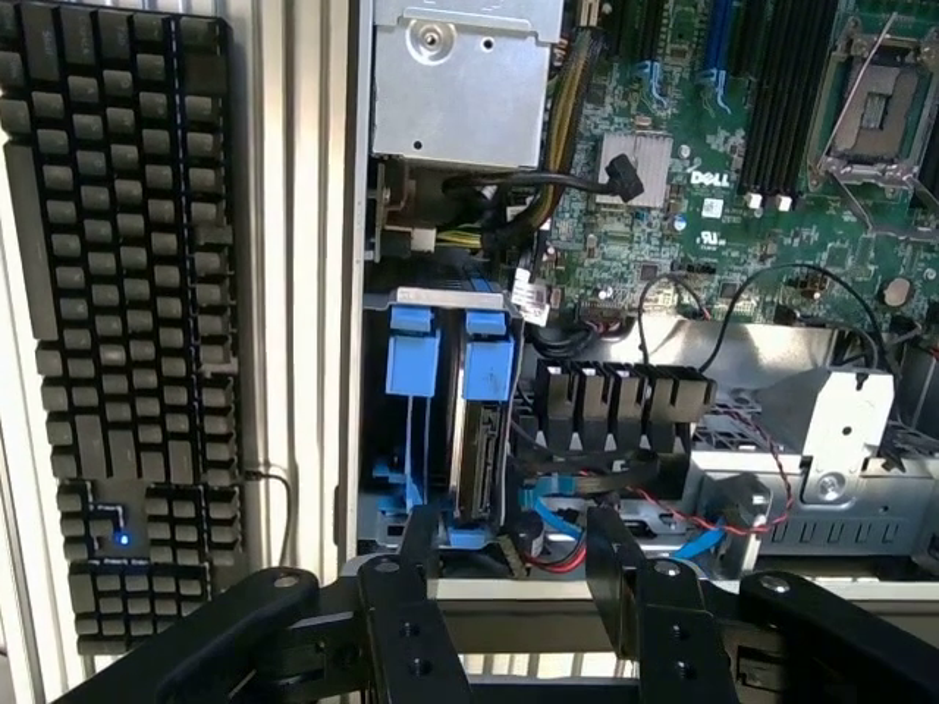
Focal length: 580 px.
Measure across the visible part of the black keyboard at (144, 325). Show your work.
True size: about 12.2 cm
Opposite edges: (32, 329), (233, 322)
Size in the image = sqrt((233 - 32)^2 + (329 - 322)^2) = 201 px
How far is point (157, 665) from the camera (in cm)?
7.8
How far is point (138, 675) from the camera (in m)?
0.076
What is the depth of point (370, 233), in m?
0.243
